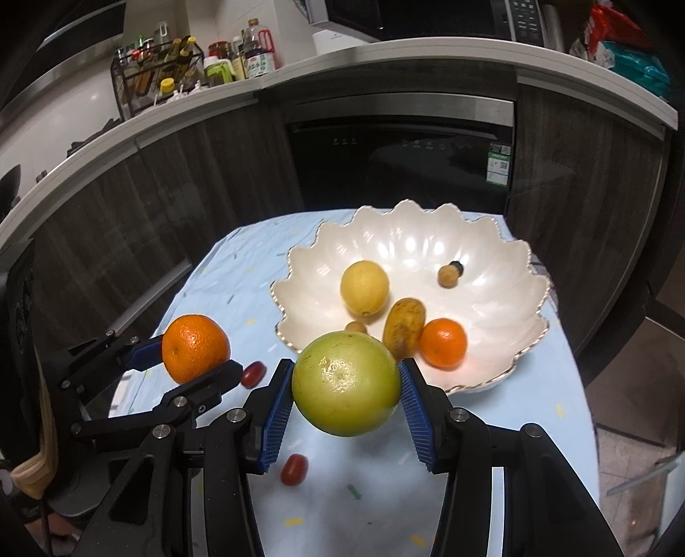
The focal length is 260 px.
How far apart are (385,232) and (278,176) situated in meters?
0.537

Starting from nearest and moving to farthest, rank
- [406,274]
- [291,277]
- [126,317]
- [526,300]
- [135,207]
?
1. [526,300]
2. [291,277]
3. [406,274]
4. [135,207]
5. [126,317]

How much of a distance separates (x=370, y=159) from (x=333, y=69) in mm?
240

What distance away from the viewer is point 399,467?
0.582ft

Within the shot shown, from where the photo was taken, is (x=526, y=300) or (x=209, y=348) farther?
(x=526, y=300)

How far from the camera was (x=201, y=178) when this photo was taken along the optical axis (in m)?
0.532

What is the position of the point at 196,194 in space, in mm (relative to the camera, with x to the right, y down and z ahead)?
(-369, -249, 538)

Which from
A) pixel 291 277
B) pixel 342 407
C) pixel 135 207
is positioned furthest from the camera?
pixel 135 207

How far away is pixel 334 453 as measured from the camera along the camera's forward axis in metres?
0.195

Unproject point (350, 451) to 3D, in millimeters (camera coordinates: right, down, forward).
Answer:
(4, 131, 194)

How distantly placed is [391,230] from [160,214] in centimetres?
51.9

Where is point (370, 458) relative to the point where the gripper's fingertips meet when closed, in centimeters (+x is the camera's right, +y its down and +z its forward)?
(1.9, 9.8, 5.8)

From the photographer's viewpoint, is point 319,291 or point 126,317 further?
point 126,317

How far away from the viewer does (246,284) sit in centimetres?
37.5

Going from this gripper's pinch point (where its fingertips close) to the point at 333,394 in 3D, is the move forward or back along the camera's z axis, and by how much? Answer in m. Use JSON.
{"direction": "back", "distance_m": 0.039}

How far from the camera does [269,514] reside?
15.5cm

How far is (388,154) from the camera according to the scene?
0.523m

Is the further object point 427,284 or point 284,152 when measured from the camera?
point 284,152

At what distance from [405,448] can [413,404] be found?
5.31 inches

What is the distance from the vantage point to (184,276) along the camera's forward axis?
59.0cm

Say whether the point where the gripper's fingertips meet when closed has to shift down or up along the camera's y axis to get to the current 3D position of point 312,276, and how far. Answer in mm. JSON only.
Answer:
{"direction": "up", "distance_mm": 59}

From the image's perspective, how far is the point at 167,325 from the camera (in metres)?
0.330

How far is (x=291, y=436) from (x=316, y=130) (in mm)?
663

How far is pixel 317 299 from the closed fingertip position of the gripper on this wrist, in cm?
17.9

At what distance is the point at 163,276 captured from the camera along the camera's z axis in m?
0.539

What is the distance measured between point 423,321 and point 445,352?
1.38 inches

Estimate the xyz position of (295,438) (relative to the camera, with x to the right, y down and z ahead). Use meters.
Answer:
(-0.046, 0.128, 0.208)
